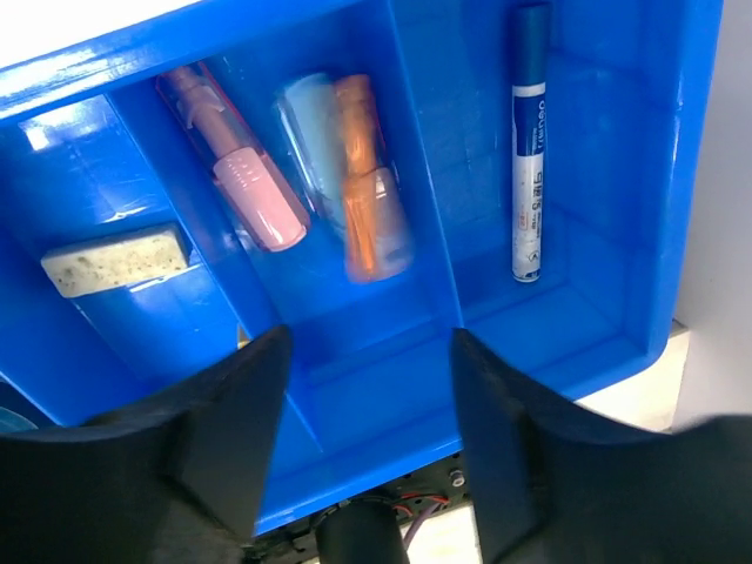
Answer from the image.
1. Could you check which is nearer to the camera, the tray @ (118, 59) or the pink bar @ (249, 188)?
tray
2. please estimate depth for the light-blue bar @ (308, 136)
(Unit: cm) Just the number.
19.3
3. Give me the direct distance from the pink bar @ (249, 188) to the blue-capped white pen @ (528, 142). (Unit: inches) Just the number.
5.1
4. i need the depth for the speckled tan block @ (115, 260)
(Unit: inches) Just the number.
7.6
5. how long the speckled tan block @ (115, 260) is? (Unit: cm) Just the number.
5.5
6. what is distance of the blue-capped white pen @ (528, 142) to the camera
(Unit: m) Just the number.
0.216
